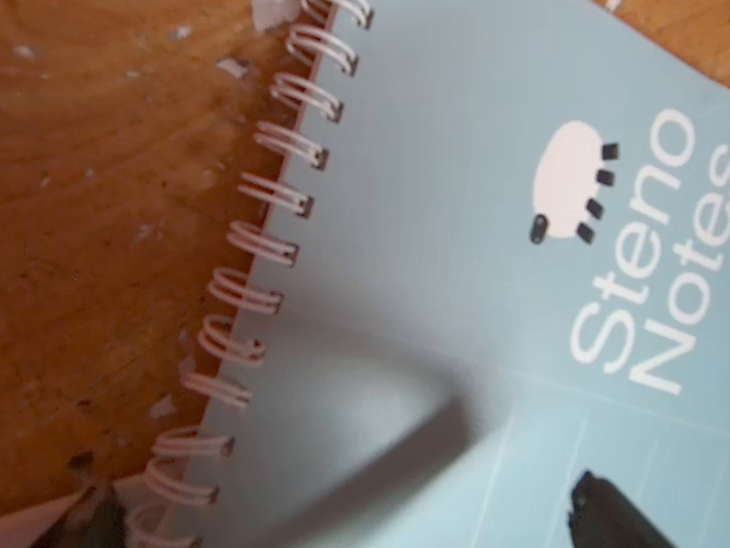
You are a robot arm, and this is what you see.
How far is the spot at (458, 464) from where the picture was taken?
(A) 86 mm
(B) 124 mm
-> B
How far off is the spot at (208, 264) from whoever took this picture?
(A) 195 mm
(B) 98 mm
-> B
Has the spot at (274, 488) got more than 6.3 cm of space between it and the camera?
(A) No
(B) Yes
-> B
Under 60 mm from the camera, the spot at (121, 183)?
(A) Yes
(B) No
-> B
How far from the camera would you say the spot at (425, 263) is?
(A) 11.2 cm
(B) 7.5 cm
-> A
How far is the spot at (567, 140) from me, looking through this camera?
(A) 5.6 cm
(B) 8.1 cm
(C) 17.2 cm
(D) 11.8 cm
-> D
